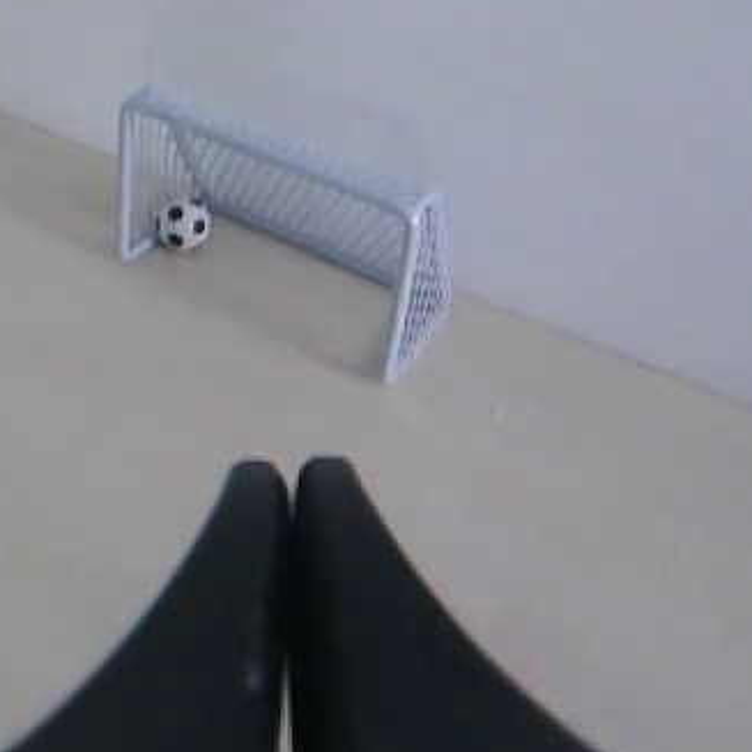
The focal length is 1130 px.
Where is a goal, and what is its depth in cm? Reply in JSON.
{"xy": [175, 164], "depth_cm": 73.6}
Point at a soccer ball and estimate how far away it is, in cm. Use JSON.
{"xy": [185, 221], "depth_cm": 73.1}
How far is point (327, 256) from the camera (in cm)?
74.8
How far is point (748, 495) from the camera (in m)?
0.622
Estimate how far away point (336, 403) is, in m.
0.649
